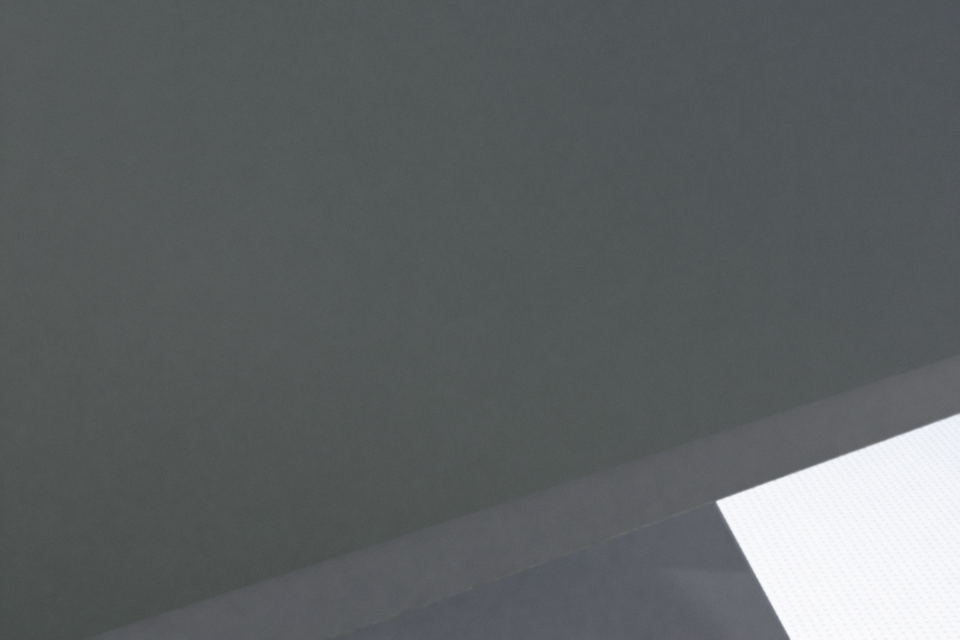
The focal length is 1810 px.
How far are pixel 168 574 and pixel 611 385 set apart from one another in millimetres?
70

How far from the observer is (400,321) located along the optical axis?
0.718 ft

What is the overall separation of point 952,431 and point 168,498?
222.0 centimetres

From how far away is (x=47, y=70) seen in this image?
0.592 feet

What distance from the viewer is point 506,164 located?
0.22 m

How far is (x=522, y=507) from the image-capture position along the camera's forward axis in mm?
242

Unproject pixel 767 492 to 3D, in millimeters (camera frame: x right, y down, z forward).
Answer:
(338, 203, 2124)

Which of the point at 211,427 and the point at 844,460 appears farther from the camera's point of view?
the point at 844,460

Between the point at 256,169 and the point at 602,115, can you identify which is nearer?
the point at 256,169

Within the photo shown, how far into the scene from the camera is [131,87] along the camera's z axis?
0.19m

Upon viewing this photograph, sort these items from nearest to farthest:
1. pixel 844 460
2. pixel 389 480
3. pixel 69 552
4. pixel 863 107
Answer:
1. pixel 69 552
2. pixel 389 480
3. pixel 863 107
4. pixel 844 460

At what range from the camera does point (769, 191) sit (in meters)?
0.26

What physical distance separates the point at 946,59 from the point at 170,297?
138 mm

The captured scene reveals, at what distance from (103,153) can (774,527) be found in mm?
1897

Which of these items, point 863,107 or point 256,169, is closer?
point 256,169

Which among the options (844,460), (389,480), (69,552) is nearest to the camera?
(69,552)

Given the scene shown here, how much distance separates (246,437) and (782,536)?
1850 mm

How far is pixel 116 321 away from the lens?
19.3 centimetres

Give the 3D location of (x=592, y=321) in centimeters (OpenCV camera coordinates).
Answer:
(1.5, 0.0, 24.1)

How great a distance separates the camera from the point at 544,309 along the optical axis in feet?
0.77

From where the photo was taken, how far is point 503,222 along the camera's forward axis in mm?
226

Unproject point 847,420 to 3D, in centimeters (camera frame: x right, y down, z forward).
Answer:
(5.8, 1.6, 28.5)

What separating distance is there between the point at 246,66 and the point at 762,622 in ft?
0.76
